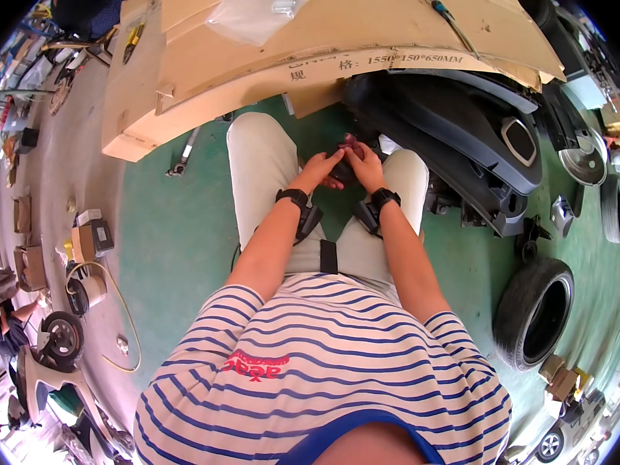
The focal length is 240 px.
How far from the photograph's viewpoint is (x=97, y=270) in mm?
965

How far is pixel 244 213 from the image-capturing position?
472 mm

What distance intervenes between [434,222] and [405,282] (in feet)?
1.942

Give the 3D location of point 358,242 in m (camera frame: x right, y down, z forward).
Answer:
(0.097, 0.020, 0.469)

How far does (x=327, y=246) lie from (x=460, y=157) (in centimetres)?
59.7

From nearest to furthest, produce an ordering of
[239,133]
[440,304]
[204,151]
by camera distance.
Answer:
[440,304] → [239,133] → [204,151]

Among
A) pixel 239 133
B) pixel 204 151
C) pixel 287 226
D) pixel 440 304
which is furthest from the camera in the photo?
pixel 204 151

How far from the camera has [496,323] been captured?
88.7 centimetres

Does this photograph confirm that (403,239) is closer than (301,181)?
Yes

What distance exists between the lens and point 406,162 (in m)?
0.530

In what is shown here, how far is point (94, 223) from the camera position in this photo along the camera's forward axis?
0.802 metres

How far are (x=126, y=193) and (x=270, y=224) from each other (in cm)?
97.2

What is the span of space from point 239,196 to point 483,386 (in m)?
0.505

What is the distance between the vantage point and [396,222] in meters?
0.436

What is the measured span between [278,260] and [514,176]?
82.0 centimetres

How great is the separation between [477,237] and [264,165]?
97.4cm

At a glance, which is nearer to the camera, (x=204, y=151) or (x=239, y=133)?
(x=239, y=133)

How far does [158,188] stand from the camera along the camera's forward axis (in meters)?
0.886

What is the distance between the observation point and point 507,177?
591 mm

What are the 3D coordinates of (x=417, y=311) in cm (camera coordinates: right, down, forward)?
(15.5, 11.0, 30.5)

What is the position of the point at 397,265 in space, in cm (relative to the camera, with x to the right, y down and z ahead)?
(15.7, 5.7, 40.5)

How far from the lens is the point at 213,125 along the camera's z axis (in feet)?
2.839

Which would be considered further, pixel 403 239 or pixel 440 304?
pixel 403 239
